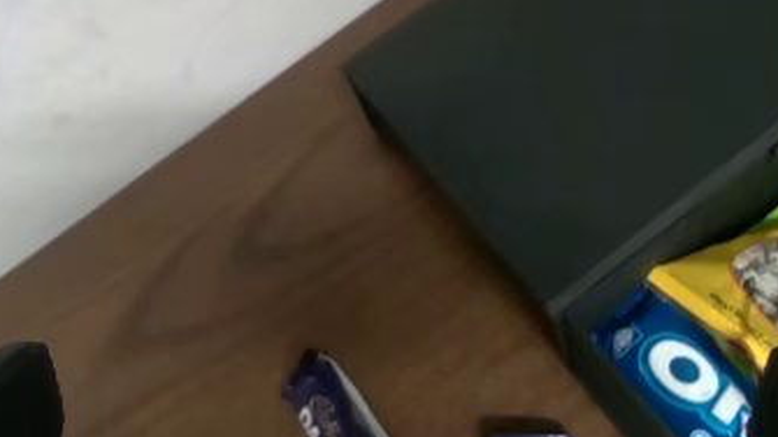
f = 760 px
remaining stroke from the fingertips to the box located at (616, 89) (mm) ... 261
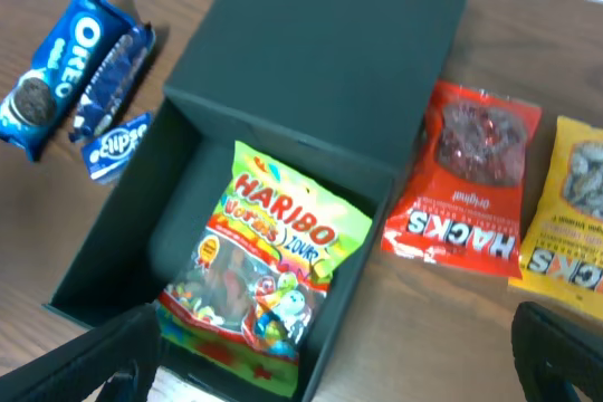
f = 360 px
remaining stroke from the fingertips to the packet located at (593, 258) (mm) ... 169
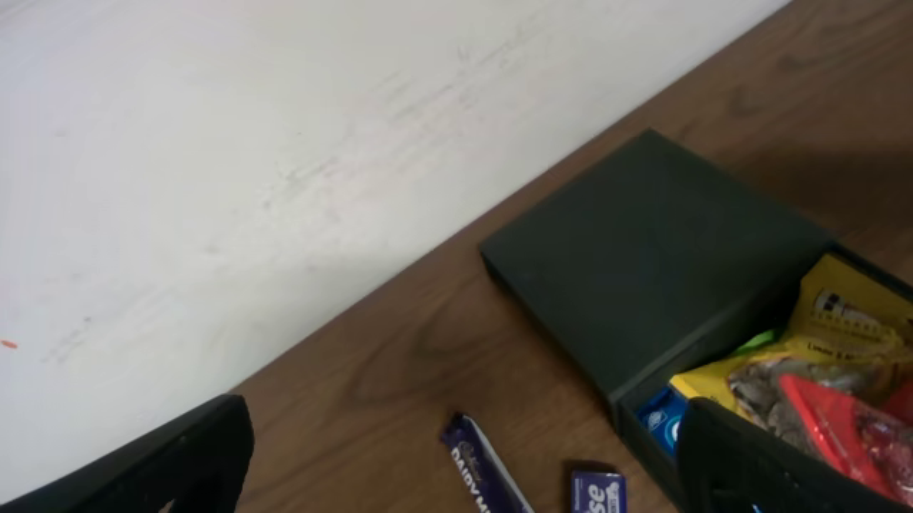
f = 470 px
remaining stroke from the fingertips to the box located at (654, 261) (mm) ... 250
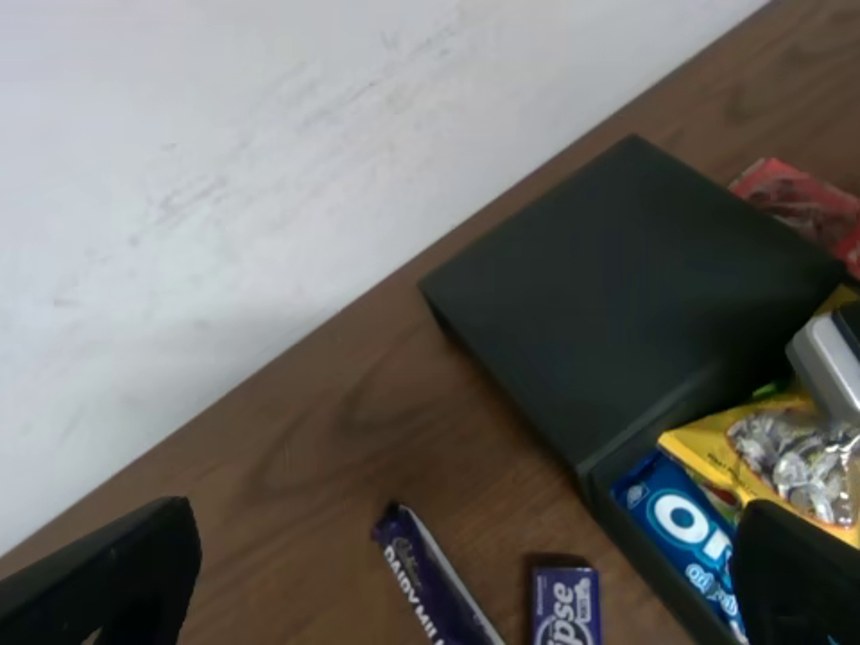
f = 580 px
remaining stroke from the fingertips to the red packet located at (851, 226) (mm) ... 326
